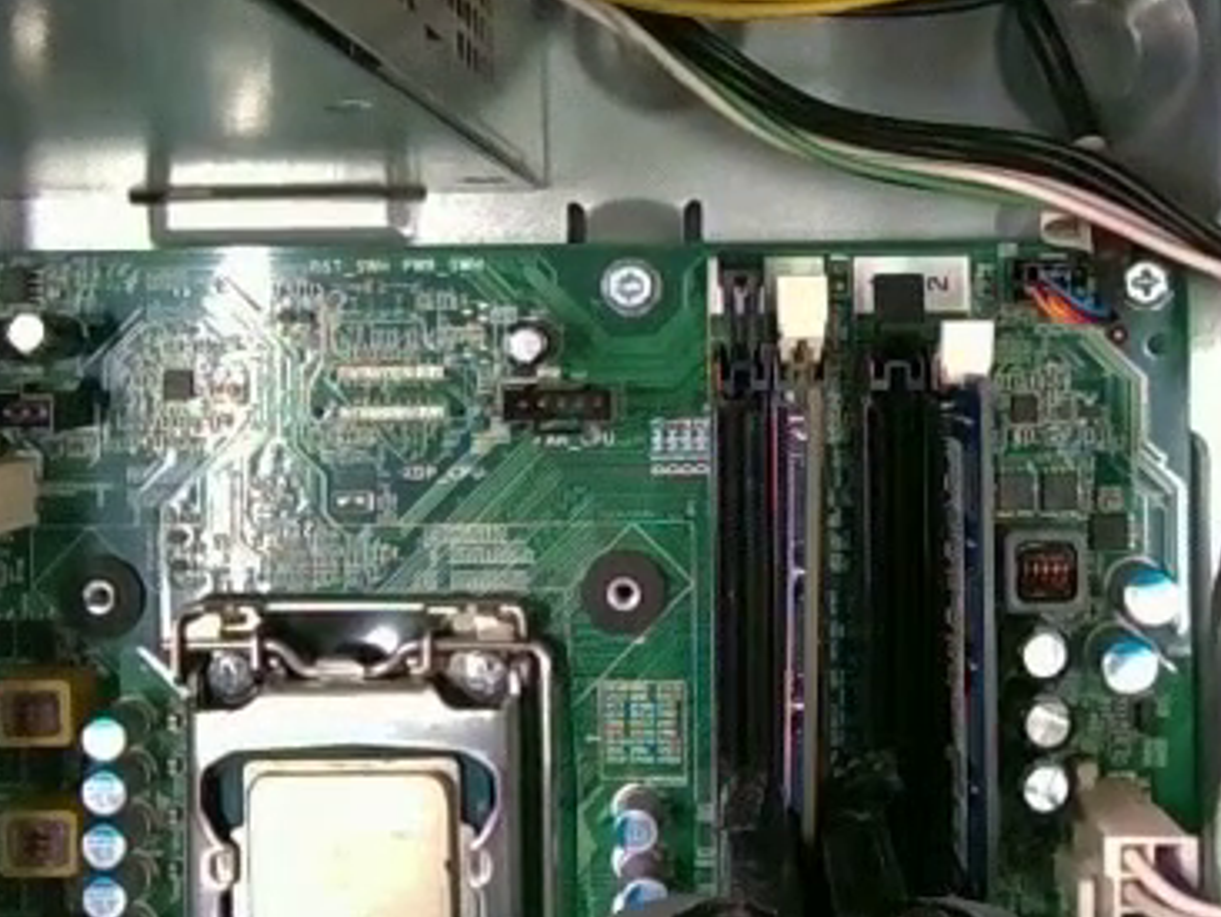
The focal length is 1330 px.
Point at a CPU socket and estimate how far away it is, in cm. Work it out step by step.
Location: (371, 738)
Opposite edges: (189, 821), (552, 802)
Size in pixels = √((552 − 189)² + (821 − 802)²) = 363 px
Physical size ≈ 5.0 cm
Distance = focal length × physical size ÷ size in pixels = 1330 × 5.0 ÷ 363 = 18.3 cm
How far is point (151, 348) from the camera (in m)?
0.189
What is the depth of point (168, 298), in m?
0.189
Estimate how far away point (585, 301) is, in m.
0.188
